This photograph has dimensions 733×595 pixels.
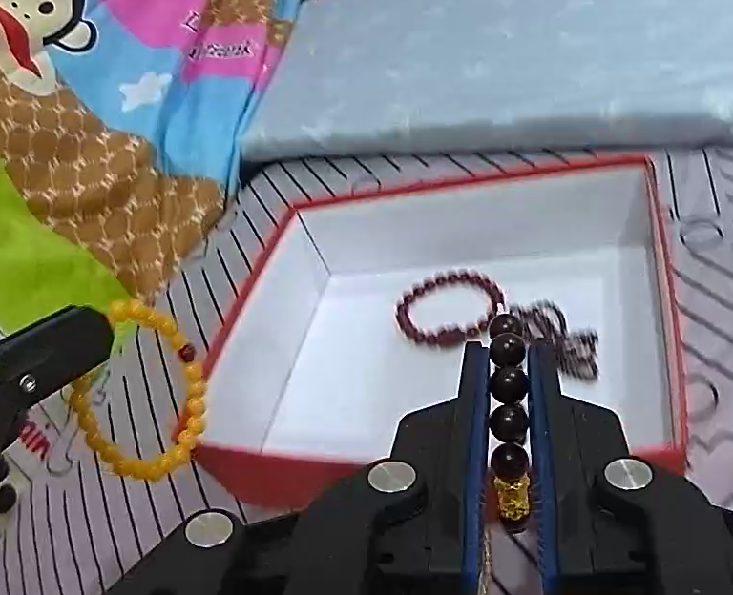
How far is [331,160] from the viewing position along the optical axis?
1.793ft

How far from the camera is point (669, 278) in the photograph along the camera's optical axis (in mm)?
229

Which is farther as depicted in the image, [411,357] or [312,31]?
[312,31]

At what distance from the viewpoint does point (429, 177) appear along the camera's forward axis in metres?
0.470

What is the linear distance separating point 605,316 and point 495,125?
197 mm

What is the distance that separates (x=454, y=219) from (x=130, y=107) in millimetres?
422

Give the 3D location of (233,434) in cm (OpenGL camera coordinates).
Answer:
(-7.5, -7.5, -31.6)

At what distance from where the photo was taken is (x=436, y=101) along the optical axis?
48.6 centimetres

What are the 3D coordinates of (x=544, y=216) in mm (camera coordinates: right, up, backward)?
(105, 47, -338)

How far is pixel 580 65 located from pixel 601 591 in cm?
47.6

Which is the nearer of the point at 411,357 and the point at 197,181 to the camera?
the point at 411,357

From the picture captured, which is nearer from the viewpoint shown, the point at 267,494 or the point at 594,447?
the point at 594,447

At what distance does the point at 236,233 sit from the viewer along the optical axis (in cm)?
51.9

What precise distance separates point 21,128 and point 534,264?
1.505ft

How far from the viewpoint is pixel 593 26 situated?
49.5 cm

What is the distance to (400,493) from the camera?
0.075m

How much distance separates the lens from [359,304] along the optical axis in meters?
0.395

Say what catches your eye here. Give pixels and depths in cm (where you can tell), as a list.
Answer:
- dark bead bracelet (510, 397)
- red box (673, 337): 20.9 cm
